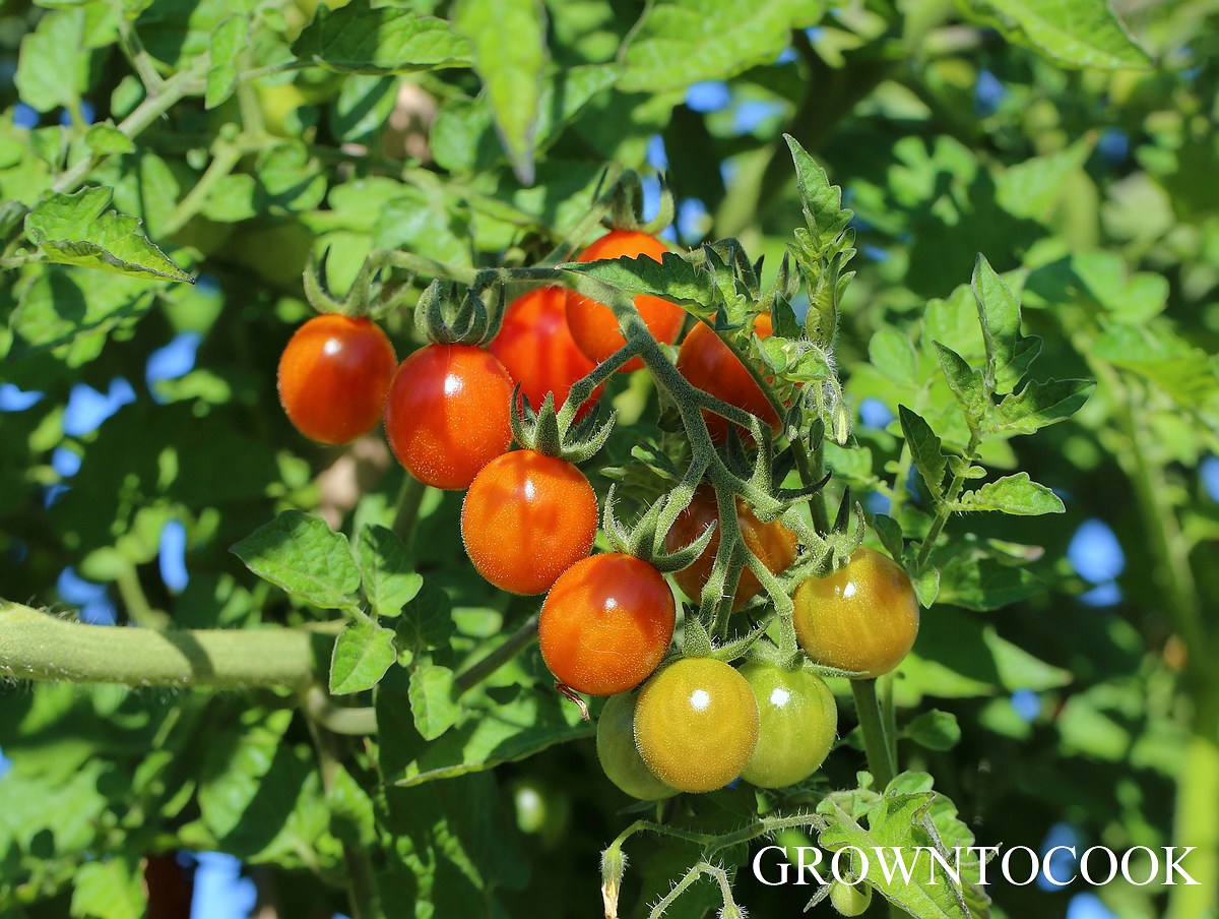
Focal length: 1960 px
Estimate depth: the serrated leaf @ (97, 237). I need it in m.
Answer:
About 0.377 meters from the camera.
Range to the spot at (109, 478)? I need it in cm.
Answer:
Estimated at 52.9 centimeters.
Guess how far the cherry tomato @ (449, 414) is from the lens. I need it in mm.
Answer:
About 398 millimeters from the camera.
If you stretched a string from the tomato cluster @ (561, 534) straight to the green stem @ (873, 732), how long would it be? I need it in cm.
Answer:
My estimate is 7.9 centimeters.
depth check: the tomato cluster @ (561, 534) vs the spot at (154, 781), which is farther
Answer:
My answer is the spot at (154, 781).
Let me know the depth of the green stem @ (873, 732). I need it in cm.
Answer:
The camera is 40.3 centimeters from the green stem @ (873, 732).
